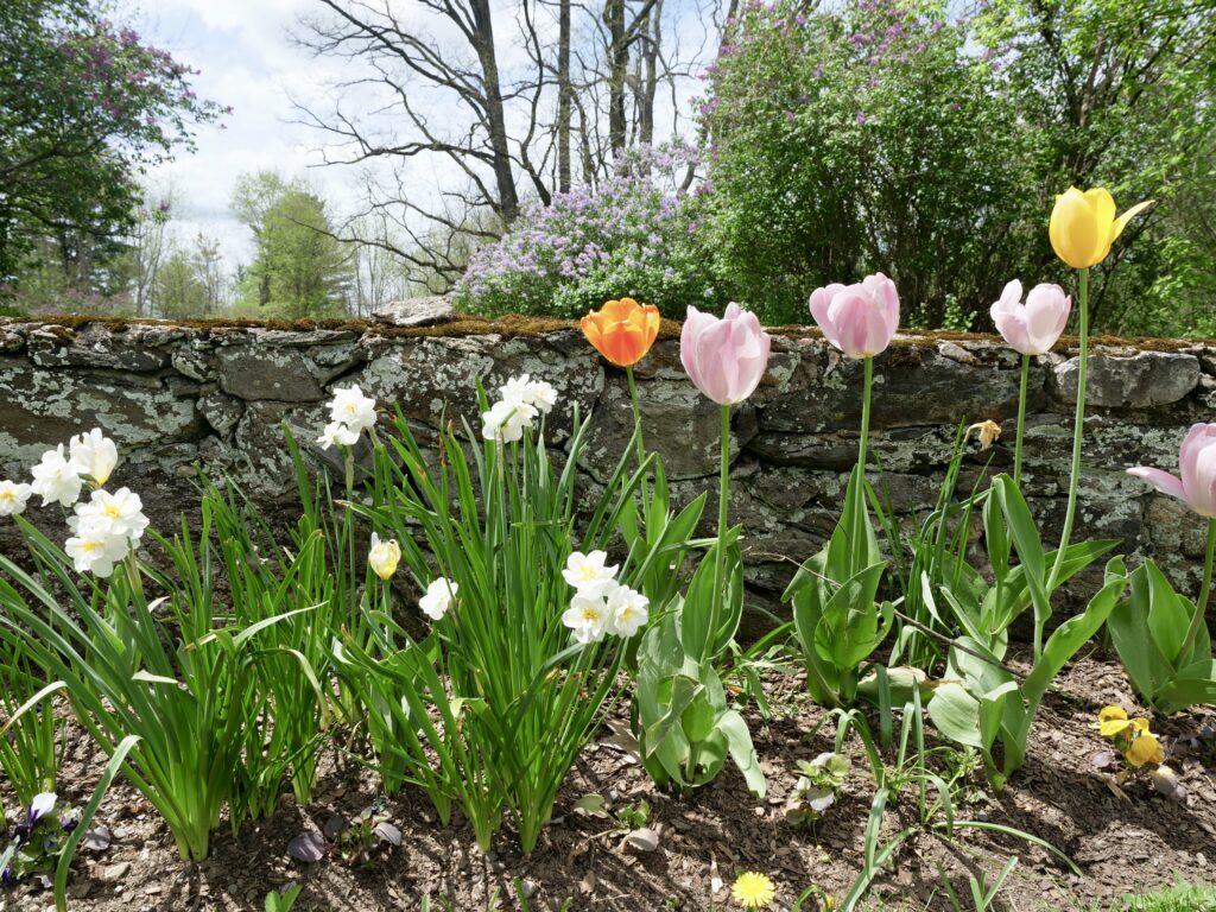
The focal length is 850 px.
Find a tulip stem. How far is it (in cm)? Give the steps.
Location: (1075, 454)
Edges: (1034, 654), (1085, 267)
Span in the image = √((1085 - 1034)² + (654 - 267)²) = 390 px
Physical span ≈ 32.1 cm
Distance from the camera = focal length × physical span / span in the image = 850 × 32.1 / 390 = 70.0 cm
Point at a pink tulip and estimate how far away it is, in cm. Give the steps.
Location: (724, 353)
Edges: (696, 308), (743, 399)
Span in the image = √((743 - 696)² + (399 - 308)²) = 102 px
Physical span ≈ 7.2 cm
Distance from the camera = focal length × physical span / span in the image = 850 × 7.2 / 102 = 60.0 cm
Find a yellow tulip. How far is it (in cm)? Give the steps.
Location: (1087, 225)
Edges: (1053, 249), (1151, 200)
Span in the image = √((1151 - 1053)² + (249 - 200)²) = 110 px
Physical span ≈ 8.2 cm
Distance from the camera = focal length × physical span / span in the image = 850 × 8.2 / 110 = 63.4 cm
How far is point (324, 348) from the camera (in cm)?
90.8
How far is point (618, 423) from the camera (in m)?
0.93
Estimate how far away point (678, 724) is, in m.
0.66
